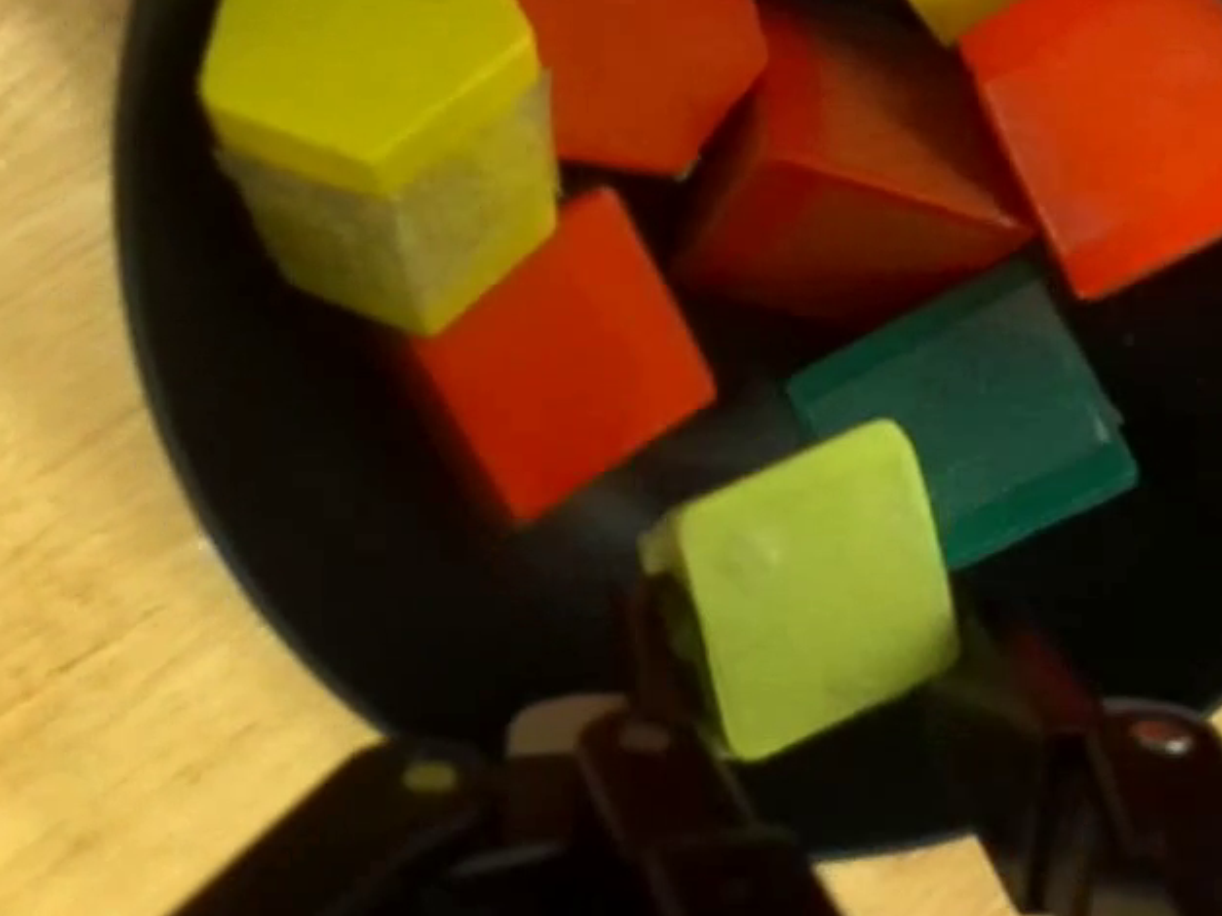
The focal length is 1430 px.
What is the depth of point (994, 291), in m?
0.205
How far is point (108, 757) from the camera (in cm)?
26.1
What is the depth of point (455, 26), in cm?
16.2
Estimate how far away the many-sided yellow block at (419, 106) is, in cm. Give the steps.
Real size ≈ 4.0 cm
Opposite edges: (216, 160), (544, 73)
Size in pixels = sqrt((544 - 216)^2 + (160 - 73)^2) = 339 px
Distance from the camera = focal length * real size / size in pixels = 1430 * 4.0 / 339 = 16.9 cm
